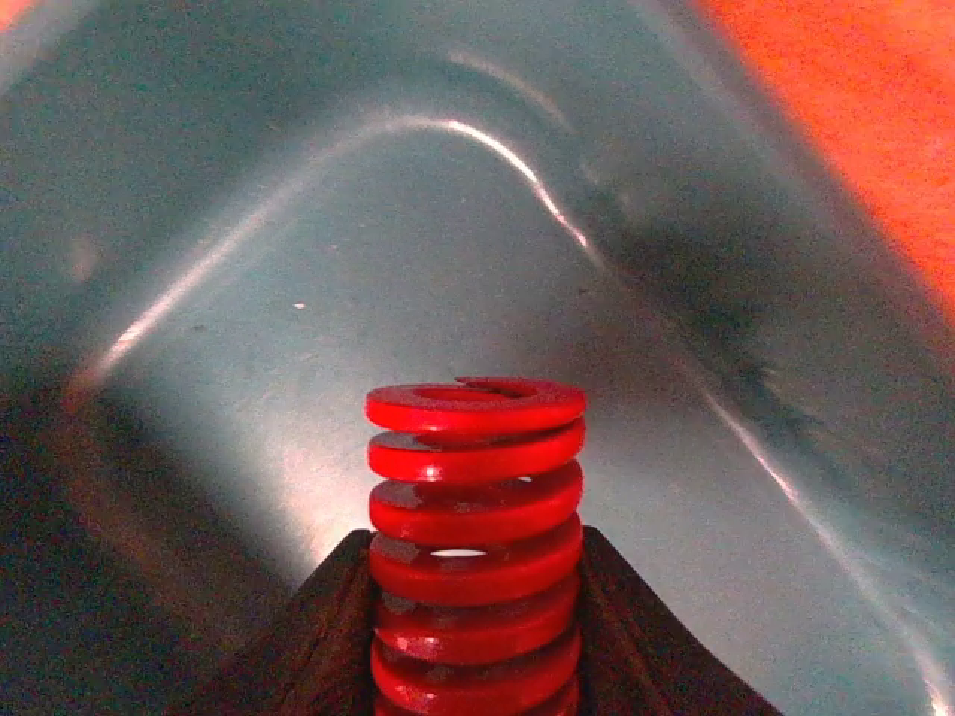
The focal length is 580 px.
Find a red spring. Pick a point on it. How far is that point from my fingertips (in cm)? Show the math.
Where the fingertips would meet: at (478, 555), depth ≈ 9.6 cm
Red spring: at (475, 630), depth ≈ 7.1 cm
Forward = object depth − fingertip depth = 7.1 − 9.6 = -2.5 cm
Right of the fingertips ≈ -0.1 cm
Down from the fingertips ≈ 0.1 cm
Straight-line distance = √(forward² + right² + down²) = √((-2.5)² + (-0.1)² + 0.1²) = 2.5 cm
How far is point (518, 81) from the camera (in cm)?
11.5
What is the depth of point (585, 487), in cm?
13.6
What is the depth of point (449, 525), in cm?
7.3
